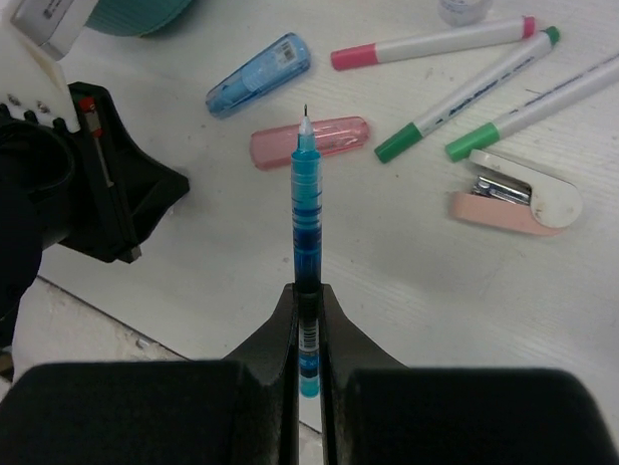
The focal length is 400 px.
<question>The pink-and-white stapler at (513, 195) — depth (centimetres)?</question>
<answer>22.4 cm</answer>
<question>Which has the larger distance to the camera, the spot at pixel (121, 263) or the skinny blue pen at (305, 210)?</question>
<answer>the spot at pixel (121, 263)</answer>
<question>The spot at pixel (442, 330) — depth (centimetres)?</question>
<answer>26.2 cm</answer>
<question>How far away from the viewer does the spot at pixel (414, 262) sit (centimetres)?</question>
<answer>26.4 cm</answer>
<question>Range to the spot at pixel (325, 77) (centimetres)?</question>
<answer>27.4 cm</answer>
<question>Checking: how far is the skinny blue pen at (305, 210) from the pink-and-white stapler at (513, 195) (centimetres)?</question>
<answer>15.7 cm</answer>
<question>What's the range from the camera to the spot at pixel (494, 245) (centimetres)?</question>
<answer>24.7 cm</answer>
